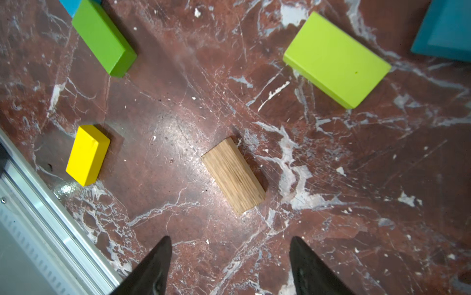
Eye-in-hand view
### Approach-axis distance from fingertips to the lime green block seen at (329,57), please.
About 6.2 centimetres.

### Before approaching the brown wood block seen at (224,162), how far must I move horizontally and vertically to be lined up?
0.6 centimetres left and 1.4 centimetres up should do it.

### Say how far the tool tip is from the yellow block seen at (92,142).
The gap is 17.8 centimetres.

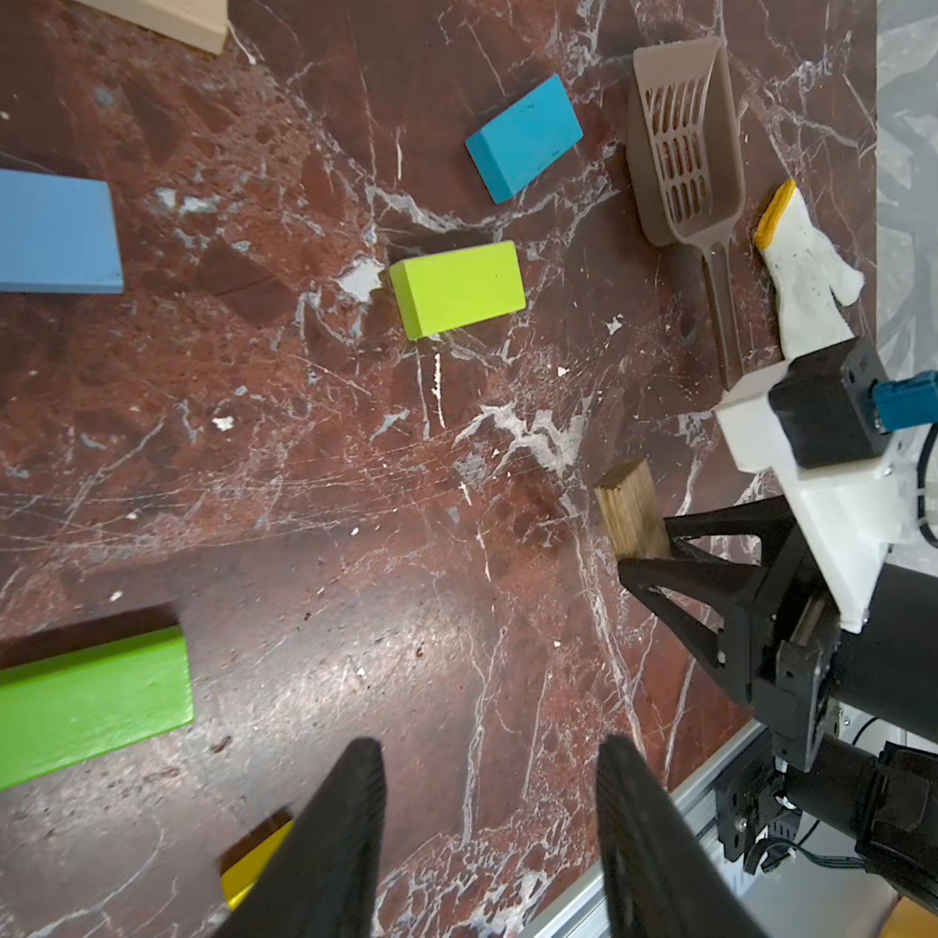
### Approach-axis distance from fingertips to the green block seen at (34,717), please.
About 4.6 centimetres.

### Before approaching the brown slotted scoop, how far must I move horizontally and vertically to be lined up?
12.4 centimetres right and 11.9 centimetres up should do it.

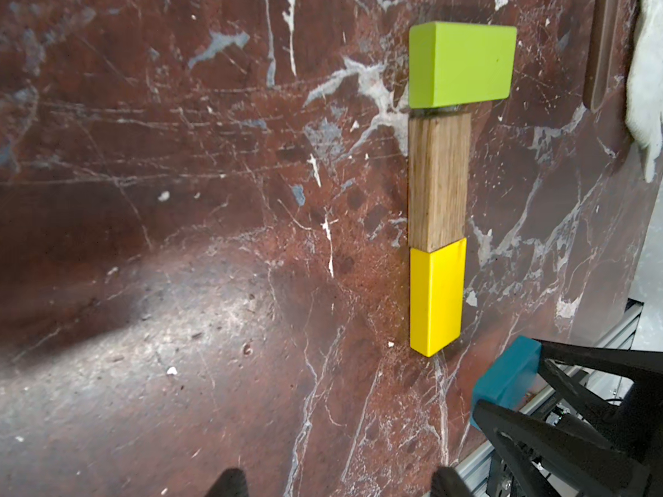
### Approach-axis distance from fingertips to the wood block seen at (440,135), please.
About 11.6 centimetres.

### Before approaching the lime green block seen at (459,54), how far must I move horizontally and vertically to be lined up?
5.2 centimetres right and 9.5 centimetres up should do it.

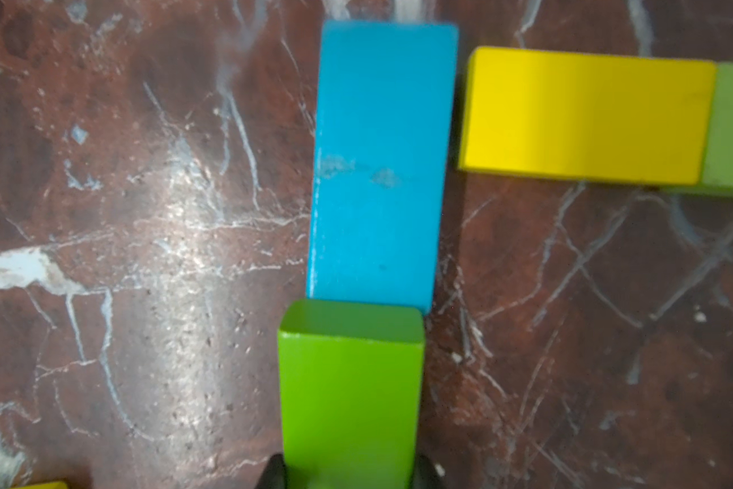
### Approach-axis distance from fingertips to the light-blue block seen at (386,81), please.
About 2.8 centimetres.

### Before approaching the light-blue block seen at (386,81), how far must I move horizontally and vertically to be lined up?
0.8 centimetres right and 8.2 centimetres up should do it.

